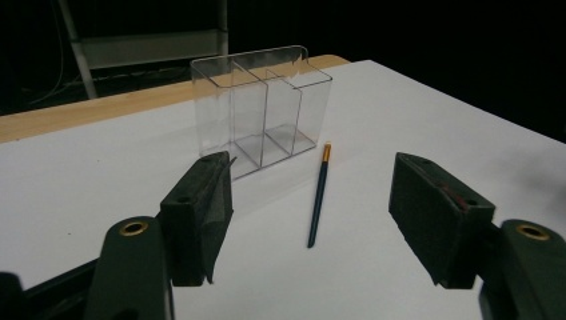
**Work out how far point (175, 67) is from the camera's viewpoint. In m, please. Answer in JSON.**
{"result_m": 2.08}

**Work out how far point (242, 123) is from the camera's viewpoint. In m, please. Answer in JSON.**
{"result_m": 0.25}

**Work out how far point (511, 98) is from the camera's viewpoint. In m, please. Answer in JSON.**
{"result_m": 0.67}

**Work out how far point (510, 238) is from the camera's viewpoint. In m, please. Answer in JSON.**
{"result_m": 0.06}

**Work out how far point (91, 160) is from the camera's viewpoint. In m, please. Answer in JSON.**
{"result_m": 0.29}

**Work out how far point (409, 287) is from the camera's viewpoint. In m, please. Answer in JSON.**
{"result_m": 0.22}

